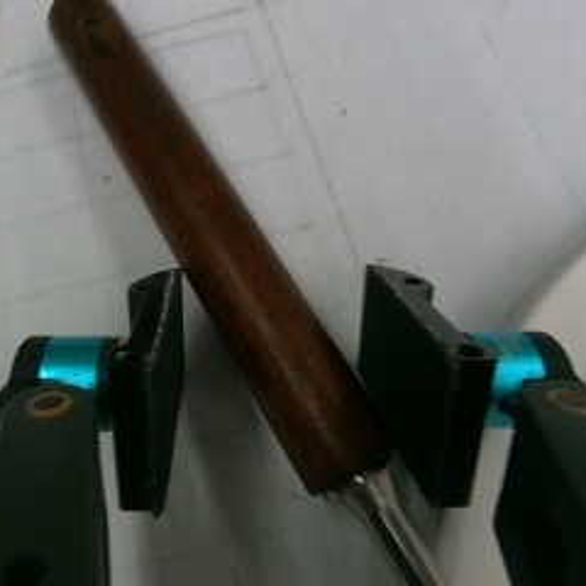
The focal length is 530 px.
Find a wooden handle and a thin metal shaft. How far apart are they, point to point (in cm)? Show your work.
Wooden handle: at (311, 399), depth ≈ 9.2 cm
Thin metal shaft: at (369, 494), depth ≈ 9.3 cm
Difference across the image ≈ 2.0 cm
Depth difference = 9.3 − 9.2 = 0.1 cm
Distance = √(difference across the image² + depth difference²) = √(2.0² + 0.1²) = 2.0 cm
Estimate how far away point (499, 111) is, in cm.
12.2
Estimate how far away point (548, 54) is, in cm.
12.6
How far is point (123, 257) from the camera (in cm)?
11.8
